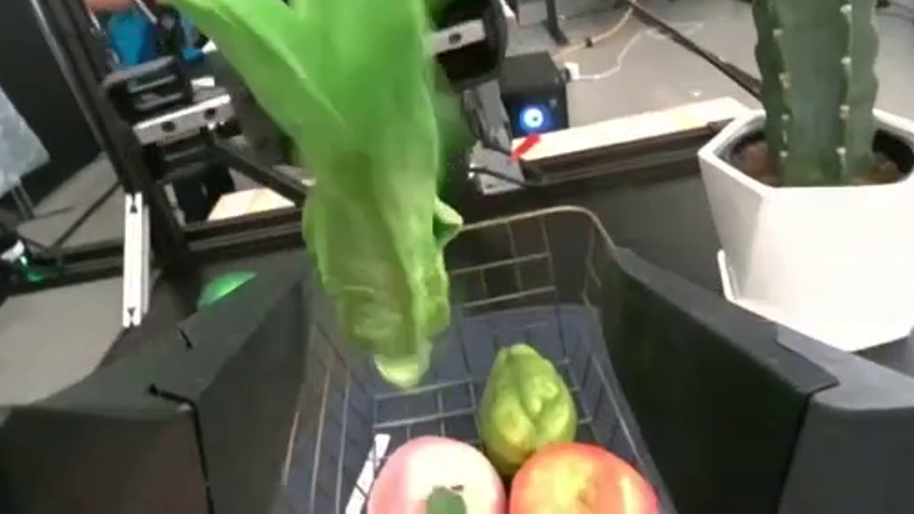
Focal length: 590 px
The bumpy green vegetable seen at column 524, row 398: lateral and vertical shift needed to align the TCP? right by 56 millimeters; down by 190 millimeters
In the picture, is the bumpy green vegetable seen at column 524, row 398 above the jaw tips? no
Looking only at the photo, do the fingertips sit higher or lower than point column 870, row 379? higher
